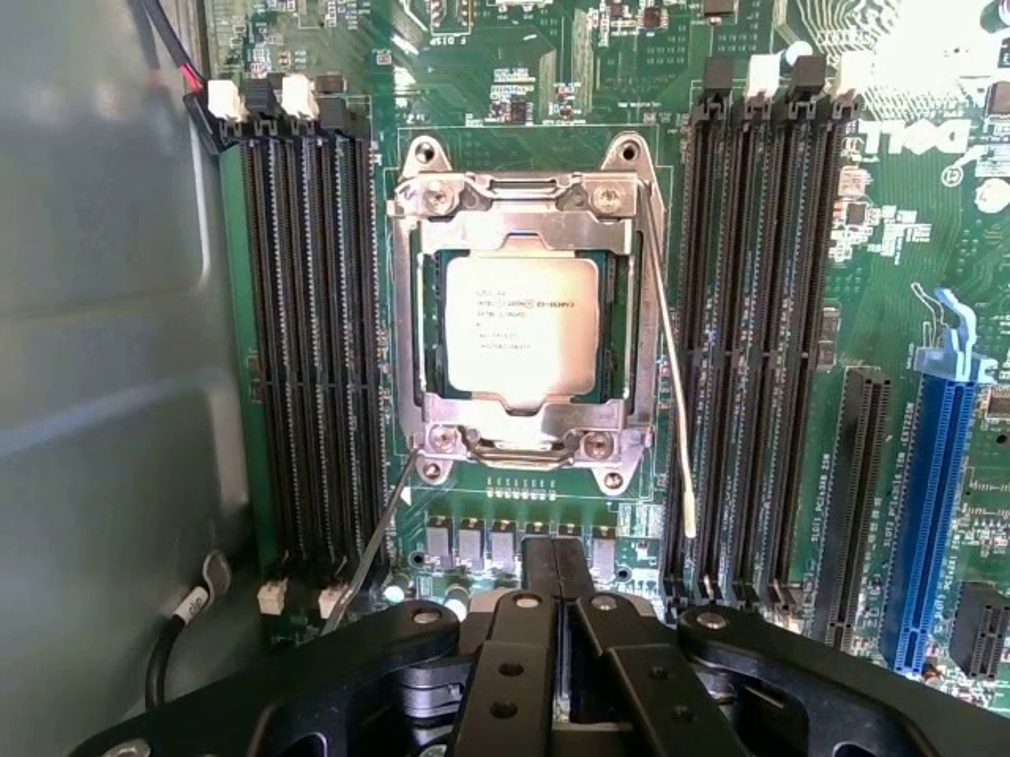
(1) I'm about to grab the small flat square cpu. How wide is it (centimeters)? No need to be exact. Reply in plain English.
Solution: The real-world width of the small flat square cpu is close to 4 cm.
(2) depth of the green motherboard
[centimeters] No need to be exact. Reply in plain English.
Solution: The estimated depth of the green motherboard from the camera is 17 cm.
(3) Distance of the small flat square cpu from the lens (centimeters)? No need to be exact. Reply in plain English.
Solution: The camera sees the small flat square cpu at a depth of 17 cm.
